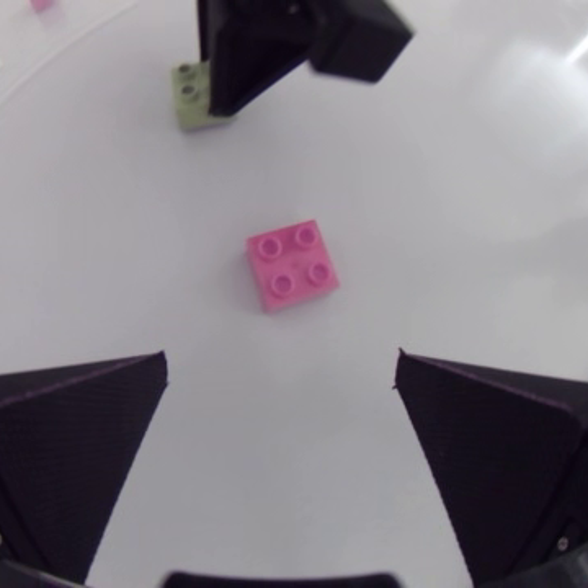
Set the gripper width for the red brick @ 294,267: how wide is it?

3.3 cm

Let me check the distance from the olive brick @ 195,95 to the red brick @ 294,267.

10.0 cm

